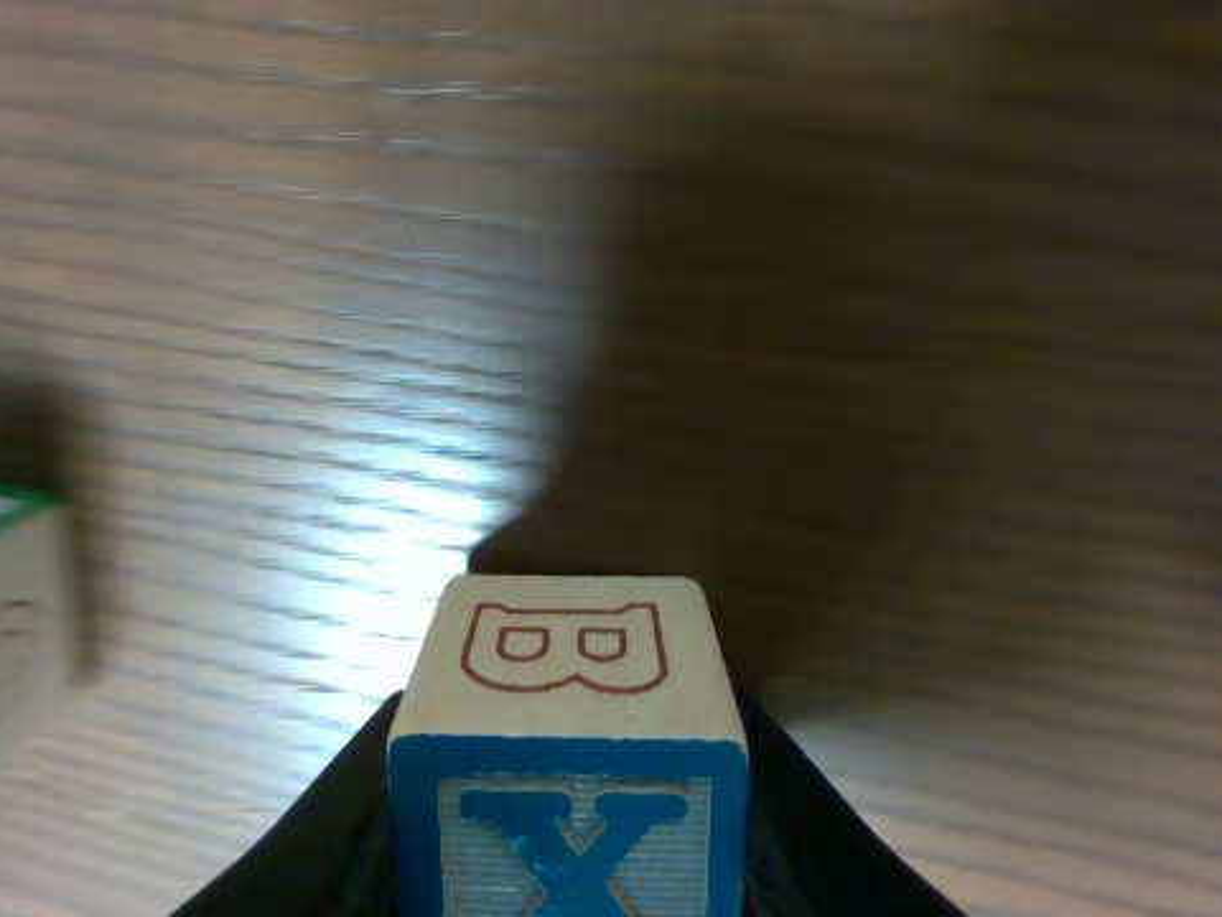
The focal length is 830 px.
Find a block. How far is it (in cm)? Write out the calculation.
Location: (566, 742)
Edge pixels: (390, 746), (744, 746)
Span in the image = 744 − 390 = 354 px
Real span ≈ 3.2 cm
Depth = focal length × real span ÷ span in the image = 830 × 3.2 ÷ 354 = 7.5 cm
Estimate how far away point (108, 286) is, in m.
0.096
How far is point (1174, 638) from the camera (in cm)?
8.6
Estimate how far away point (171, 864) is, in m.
0.121
